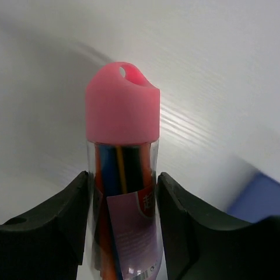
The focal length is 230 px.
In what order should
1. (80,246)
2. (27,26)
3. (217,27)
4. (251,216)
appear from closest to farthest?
(80,246) < (27,26) < (217,27) < (251,216)

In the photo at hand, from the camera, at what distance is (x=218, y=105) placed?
0.671 feet

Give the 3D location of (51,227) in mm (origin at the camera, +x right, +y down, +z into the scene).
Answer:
(-26, 26, 66)

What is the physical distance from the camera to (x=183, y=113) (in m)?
0.201

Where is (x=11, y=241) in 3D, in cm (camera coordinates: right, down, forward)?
(-2.6, 2.1, 4.5)

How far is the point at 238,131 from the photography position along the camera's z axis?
0.216m

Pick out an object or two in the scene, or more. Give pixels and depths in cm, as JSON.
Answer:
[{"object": "pink-capped tube", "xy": [122, 111], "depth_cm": 11.7}]

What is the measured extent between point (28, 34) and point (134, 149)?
120mm

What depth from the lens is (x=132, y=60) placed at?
18.1 centimetres

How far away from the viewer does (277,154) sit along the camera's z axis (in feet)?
0.755

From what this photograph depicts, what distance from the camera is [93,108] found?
0.393ft

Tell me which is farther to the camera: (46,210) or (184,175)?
(184,175)

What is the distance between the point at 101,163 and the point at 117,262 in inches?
2.23

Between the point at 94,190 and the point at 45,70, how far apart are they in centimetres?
10.4

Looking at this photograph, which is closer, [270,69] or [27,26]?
[27,26]

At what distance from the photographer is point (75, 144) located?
0.192 metres

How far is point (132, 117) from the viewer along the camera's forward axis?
0.119 m

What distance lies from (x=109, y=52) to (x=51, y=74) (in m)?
0.047
